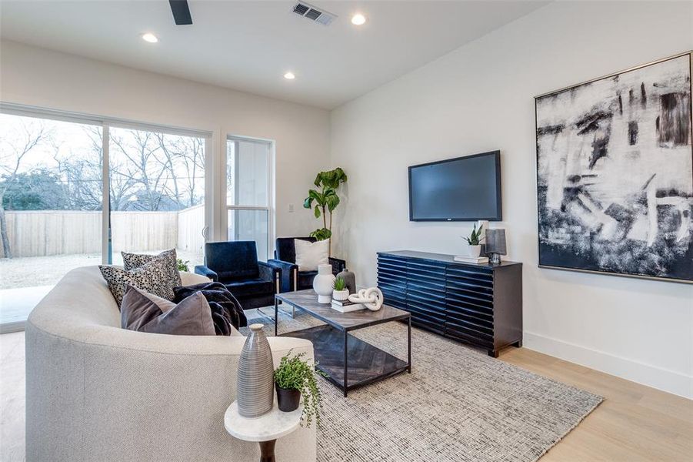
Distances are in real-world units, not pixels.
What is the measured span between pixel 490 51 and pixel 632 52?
118 cm

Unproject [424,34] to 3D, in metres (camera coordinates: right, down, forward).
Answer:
(0.77, -1.93, 3.18)

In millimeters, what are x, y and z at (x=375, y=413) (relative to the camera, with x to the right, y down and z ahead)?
(174, 1085, 1925)

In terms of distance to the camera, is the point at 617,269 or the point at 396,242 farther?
the point at 396,242

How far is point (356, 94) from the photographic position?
478 centimetres

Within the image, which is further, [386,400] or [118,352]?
[386,400]

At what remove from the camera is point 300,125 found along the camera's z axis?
5.18 m

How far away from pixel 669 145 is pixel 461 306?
1834mm

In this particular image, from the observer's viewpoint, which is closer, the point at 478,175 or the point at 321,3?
the point at 321,3

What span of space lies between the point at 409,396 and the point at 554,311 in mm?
1565

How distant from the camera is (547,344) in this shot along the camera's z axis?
279cm

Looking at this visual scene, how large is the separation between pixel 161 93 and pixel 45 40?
1090 mm

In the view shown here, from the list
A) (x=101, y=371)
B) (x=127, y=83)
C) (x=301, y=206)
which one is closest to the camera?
(x=101, y=371)

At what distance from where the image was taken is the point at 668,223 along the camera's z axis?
2129 millimetres

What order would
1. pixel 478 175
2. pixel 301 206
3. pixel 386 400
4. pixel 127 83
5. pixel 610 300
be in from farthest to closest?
pixel 301 206
pixel 127 83
pixel 478 175
pixel 610 300
pixel 386 400

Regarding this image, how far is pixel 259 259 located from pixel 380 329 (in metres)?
2.36

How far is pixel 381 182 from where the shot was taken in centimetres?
452

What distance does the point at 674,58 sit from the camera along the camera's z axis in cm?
210

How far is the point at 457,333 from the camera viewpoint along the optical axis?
298 centimetres

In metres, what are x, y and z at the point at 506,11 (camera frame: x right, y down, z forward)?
(1.40, -1.92, 2.83)

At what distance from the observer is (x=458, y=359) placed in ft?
8.78

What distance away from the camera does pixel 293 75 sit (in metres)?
4.11

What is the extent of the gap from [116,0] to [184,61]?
106 centimetres
